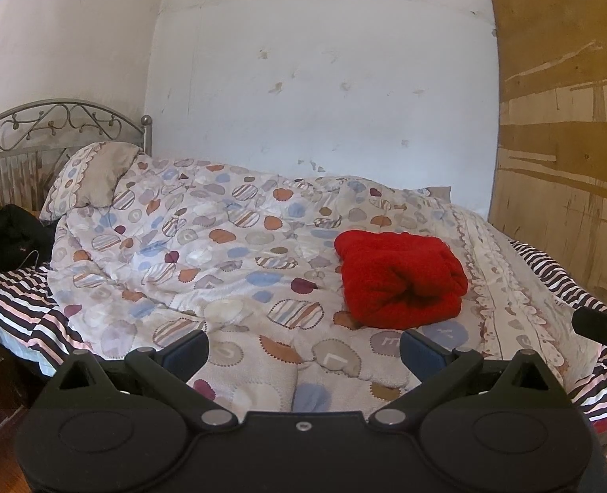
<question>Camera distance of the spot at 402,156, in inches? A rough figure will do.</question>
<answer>64 inches.</answer>
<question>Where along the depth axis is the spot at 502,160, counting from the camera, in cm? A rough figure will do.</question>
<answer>142 centimeters.</answer>
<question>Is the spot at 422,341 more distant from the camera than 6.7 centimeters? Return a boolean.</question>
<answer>True</answer>
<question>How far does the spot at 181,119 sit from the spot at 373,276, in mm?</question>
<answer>1882 millimeters.</answer>
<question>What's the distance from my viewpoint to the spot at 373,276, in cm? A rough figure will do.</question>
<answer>39 centimeters.</answer>
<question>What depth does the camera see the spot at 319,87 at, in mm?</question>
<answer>1581 millimeters.</answer>
